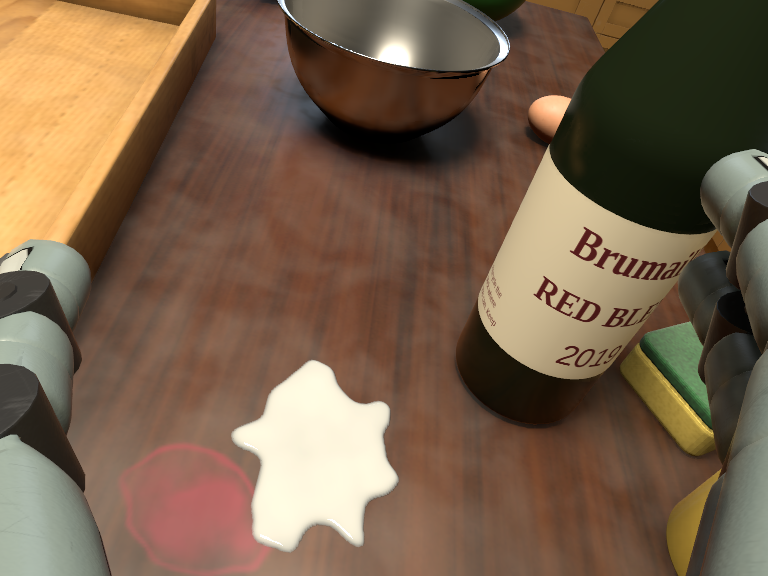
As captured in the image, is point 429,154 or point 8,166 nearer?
point 8,166

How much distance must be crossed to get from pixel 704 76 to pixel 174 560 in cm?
25.4

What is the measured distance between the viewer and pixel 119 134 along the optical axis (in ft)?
1.093

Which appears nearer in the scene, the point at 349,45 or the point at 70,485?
the point at 70,485

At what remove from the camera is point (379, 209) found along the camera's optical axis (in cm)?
41.1

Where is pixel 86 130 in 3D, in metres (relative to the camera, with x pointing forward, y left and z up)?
(0.388, 0.199, 0.105)

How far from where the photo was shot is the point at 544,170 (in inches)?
9.33

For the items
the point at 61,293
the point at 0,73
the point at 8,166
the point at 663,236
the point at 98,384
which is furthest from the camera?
the point at 0,73

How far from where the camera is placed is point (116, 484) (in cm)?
23.9

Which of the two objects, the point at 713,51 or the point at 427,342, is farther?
the point at 427,342

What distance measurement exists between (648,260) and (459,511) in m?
0.137

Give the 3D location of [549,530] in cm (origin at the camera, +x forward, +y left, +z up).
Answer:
(26.6, -7.6, -11.1)

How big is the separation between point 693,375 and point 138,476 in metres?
0.280

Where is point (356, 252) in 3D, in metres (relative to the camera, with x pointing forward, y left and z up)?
(0.373, 0.018, 0.023)

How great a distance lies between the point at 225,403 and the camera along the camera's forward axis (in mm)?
276

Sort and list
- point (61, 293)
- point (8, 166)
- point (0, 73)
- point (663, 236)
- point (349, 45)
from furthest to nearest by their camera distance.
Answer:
point (349, 45) > point (0, 73) > point (8, 166) > point (663, 236) > point (61, 293)

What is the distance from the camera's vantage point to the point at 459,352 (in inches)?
12.44

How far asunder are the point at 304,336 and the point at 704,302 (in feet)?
0.741

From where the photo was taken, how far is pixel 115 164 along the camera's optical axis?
12.51 inches

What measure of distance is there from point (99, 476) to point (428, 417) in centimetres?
15.1

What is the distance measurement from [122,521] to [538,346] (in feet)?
0.619

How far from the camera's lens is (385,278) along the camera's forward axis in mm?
362

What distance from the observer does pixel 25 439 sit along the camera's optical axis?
77 mm
